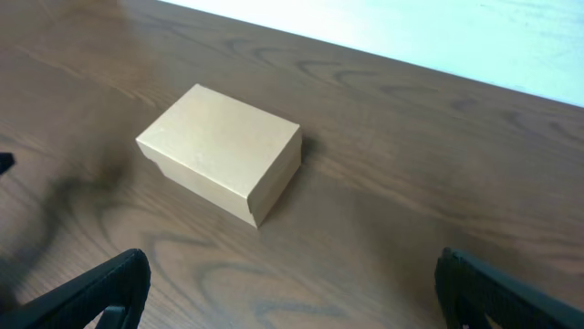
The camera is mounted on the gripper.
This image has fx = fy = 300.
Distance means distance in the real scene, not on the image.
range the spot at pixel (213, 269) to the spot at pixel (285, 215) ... 12.8 cm.
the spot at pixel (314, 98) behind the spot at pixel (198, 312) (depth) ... 21.4 cm.
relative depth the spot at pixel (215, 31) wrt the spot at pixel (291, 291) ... 35.6 cm.
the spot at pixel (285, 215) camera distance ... 45.2 cm.
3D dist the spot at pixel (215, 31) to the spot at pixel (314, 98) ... 34.6 cm.
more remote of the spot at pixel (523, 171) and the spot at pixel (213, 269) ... The spot at pixel (523, 171).
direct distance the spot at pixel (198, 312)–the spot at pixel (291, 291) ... 12.3 cm.
